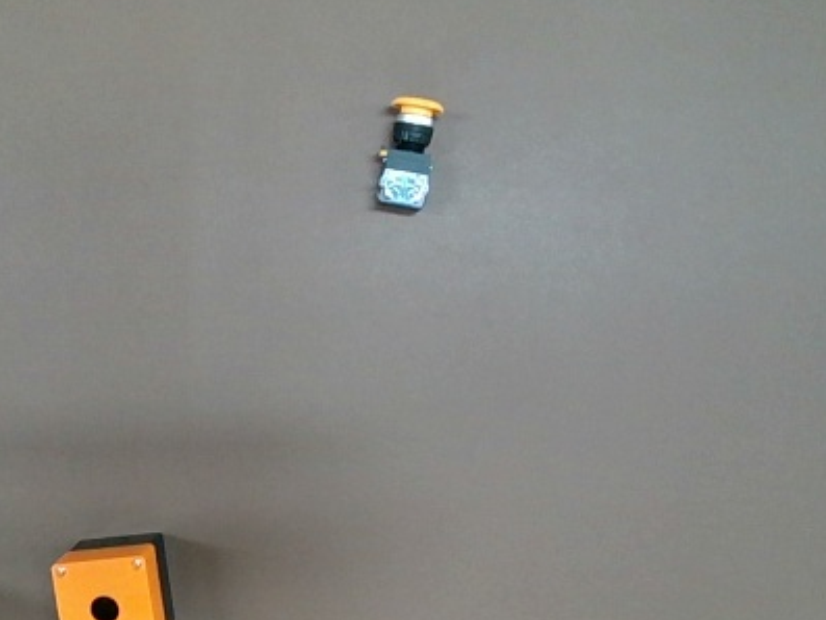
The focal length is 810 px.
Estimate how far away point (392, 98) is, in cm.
60.6
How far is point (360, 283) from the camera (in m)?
0.625
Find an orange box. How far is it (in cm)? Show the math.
Pixel: (113, 585)
Endpoints: (56, 606), (169, 590)
Size in pixels = sqrt((169 - 56)^2 + (606 - 590)^2) = 114 px
Physical size ≈ 8.5 cm
Depth = focal length * physical size / size in pixels = 810 * 8.5 / 114 = 60.4 cm
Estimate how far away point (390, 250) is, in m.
0.621
